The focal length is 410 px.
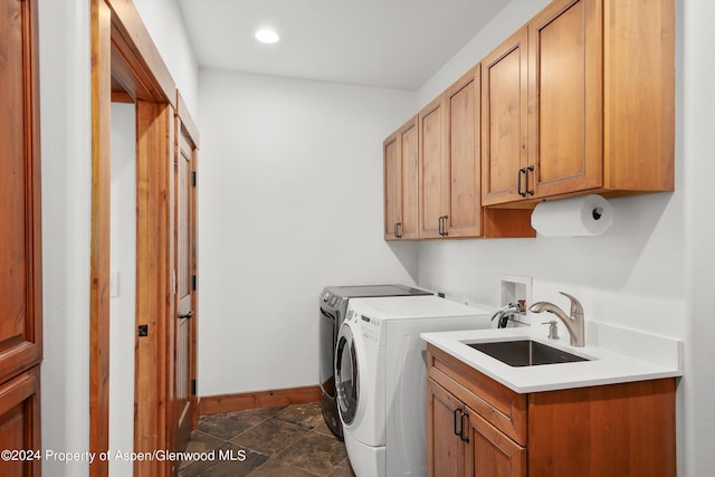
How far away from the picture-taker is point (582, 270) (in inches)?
71.7

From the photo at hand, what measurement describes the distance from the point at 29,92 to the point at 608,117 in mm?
1595

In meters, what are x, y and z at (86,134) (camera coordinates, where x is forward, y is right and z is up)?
(1.03, -0.68, 0.26)

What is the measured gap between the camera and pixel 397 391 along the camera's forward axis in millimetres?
2102

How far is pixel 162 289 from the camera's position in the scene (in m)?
1.95

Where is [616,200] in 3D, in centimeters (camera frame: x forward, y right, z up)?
(162, 103, 15)

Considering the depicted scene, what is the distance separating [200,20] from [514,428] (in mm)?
2728

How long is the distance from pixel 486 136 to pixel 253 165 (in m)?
1.95

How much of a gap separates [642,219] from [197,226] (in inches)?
108

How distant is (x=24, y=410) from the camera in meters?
0.88

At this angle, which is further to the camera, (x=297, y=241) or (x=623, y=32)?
(x=297, y=241)

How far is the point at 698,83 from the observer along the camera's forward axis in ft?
4.41

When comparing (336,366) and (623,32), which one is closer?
(623,32)

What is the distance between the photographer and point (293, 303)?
336 cm

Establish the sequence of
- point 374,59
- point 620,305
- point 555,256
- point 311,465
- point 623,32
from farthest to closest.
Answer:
1. point 374,59
2. point 311,465
3. point 555,256
4. point 620,305
5. point 623,32

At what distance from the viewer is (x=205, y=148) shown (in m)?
3.16

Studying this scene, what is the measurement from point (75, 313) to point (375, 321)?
1.41 m

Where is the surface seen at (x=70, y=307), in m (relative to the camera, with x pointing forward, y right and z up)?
(0.96, -0.68, -0.16)

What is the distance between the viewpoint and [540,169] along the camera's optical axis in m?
1.63

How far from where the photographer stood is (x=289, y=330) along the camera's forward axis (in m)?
3.35

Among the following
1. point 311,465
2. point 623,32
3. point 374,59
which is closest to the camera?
point 623,32

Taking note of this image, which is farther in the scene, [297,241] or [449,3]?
[297,241]

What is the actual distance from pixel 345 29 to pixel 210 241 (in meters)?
1.82
